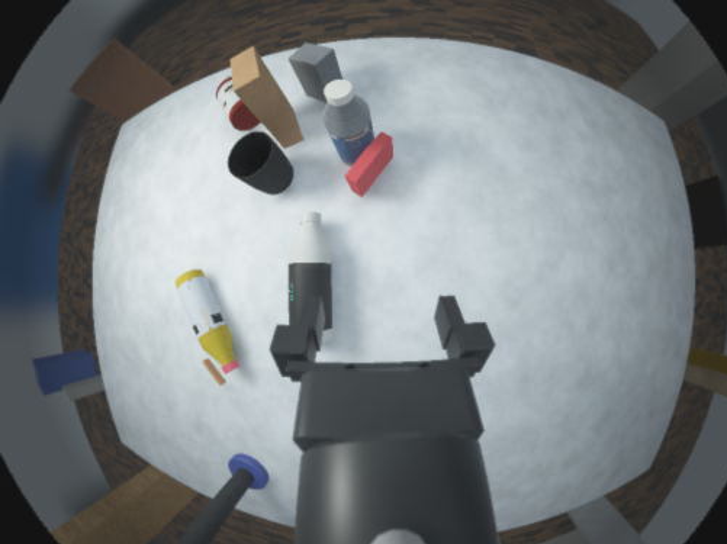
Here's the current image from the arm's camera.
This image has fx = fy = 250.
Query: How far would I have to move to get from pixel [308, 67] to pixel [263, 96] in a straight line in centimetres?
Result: 10.2 centimeters.
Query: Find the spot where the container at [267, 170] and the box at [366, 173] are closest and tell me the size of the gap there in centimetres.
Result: 9.6 centimeters.
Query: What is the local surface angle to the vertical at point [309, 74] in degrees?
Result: 0 degrees.
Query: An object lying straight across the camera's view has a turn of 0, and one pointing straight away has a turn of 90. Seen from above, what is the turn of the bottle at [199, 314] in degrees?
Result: 59 degrees.
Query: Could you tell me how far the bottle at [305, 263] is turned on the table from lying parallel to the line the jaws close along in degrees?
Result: 90 degrees.
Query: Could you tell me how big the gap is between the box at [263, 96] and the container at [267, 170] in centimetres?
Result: 1.6 centimeters.
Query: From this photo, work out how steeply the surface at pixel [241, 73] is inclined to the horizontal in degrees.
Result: 0 degrees.
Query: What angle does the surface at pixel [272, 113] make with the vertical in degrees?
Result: 0 degrees.
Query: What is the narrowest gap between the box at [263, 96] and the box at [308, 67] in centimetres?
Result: 3.6 centimeters.
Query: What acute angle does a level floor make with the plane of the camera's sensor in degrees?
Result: 7 degrees.
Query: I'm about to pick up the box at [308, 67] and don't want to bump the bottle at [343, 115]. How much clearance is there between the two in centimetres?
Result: 8.5 centimeters.
